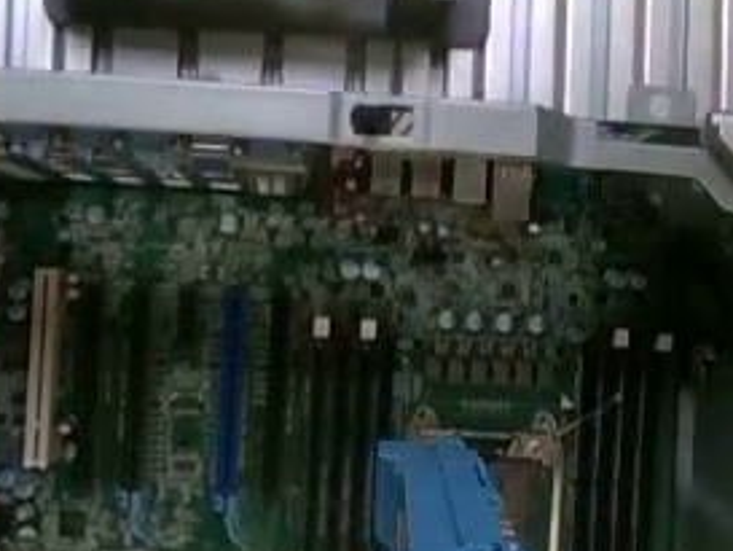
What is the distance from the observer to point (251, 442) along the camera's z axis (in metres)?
0.480

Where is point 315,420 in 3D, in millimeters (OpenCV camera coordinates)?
(-23, 66, 482)

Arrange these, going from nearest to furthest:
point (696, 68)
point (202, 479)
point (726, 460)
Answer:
point (726, 460)
point (202, 479)
point (696, 68)

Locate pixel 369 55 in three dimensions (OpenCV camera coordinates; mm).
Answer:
(1, -104, 501)

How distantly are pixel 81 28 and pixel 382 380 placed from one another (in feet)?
0.698

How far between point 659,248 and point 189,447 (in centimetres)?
23.6

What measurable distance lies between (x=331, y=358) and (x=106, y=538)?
0.423 feet

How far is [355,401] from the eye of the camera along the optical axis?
1.584 ft

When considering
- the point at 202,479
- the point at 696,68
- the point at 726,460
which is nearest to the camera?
the point at 726,460

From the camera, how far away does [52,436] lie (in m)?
0.466

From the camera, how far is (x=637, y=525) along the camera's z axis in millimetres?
493

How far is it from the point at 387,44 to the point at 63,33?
15.0cm

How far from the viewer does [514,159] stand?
35.0cm

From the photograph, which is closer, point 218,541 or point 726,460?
point 726,460

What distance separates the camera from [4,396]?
1.534ft

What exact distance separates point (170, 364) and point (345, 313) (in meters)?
0.082

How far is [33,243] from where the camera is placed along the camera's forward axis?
1.551ft

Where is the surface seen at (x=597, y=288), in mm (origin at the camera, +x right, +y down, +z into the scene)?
(108, 6, 494)

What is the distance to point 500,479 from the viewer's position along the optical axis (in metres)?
0.489

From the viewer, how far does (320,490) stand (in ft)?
1.580

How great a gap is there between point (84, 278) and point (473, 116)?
217 mm

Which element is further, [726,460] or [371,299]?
[371,299]

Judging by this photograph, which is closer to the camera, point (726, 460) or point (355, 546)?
point (726, 460)
